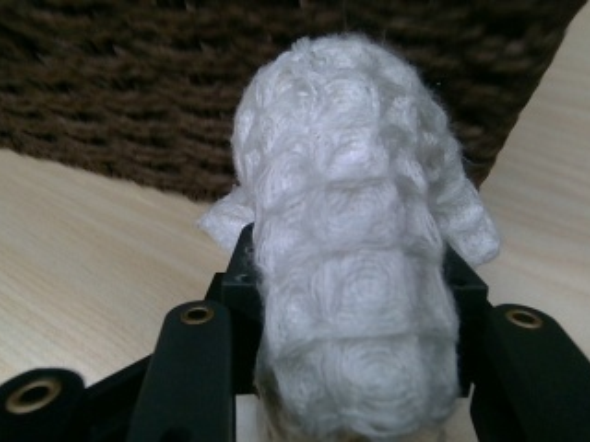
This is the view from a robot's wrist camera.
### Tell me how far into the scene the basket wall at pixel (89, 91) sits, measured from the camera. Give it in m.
0.124 m.

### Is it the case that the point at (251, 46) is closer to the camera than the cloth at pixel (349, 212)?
No.

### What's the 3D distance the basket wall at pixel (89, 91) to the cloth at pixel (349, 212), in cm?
10.1 cm.

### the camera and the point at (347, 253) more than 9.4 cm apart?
No.

